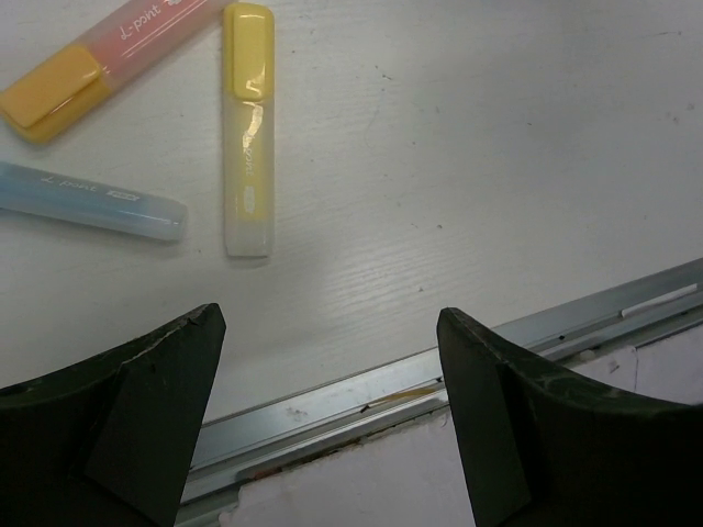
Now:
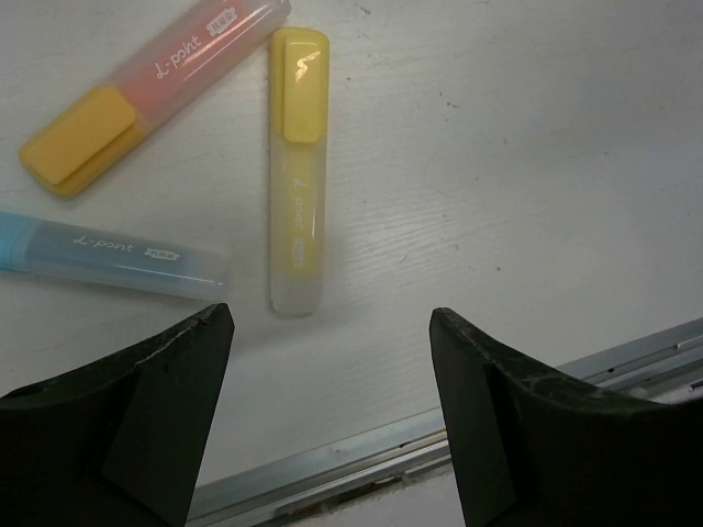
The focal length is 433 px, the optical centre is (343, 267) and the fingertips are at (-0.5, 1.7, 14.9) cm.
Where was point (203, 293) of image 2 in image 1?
[160, 231]
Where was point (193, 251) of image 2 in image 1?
[153, 196]
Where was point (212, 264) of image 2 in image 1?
[170, 206]
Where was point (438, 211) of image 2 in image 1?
[380, 171]
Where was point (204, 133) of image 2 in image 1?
[166, 94]
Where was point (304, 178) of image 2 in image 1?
[253, 131]
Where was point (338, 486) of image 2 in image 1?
[299, 450]
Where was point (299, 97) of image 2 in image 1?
[247, 60]
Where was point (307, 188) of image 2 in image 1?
[256, 140]
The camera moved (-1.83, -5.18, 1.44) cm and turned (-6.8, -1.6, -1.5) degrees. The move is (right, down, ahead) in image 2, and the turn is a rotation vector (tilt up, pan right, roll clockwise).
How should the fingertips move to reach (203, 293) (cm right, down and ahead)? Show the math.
Match in image 1: (160, 231)
Lens distortion: small
With the camera's turn undone = (160, 231) rotated by (6.8, 1.6, 1.5) degrees = (173, 175)
Disparity in y = 175 - 293 = -118 px
Pixels from centre = 175 - 267 = -92 px
Depth = (focal length * move down - pixels from centre * move ahead) / disparity = (433 * (-5.18) - (-92) * 1.44) / (-118) = (-2242.94 - (-132.48)) / (-118) = -2110.46 / (-118) = 17.9 cm
Right of the camera = (x - centre x) * depth / focal length = (203 - 343) * 17.9 / 433 = -5.8 cm
Down from the camera = (y - centre y) * depth / focal length = (293 - 267) * 17.9 / 433 = 1.1 cm
Offset = (right, down, depth) - fingertips = (-5.8, 1.1, 17.9) - (-0.5, 1.7, 14.9) = (-5.3, -0.6, 3.0) cm
Between the fingers? no
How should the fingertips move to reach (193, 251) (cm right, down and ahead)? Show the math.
Match in image 1: (153, 196)
Lens distortion: small
With the camera's turn undone = (153, 196) rotated by (6.8, 1.6, 1.5) degrees = (165, 138)
Disparity in y = 138 - 251 = -113 px
Pixels from centre = 138 - 267 = -129 px
Depth = (focal length * move down - pixels from centre * move ahead) / disparity = (433 * (-5.18) - (-129) * 1.44) / (-113) = (-2242.94 - (-185.76)) / (-113) = -2057.18 / (-113) = 18.2 cm
Right of the camera = (x - centre x) * depth / focal length = (193 - 343) * 18.2 / 433 = -6.3 cm
Down from the camera = (y - centre y) * depth / focal length = (251 - 267) * 18.2 / 433 = -0.7 cm
Offset = (right, down, depth) - fingertips = (-6.3, -0.7, 18.2) - (-0.5, 1.7, 14.9) = (-5.8, -2.4, 3.3) cm
Between the fingers? no
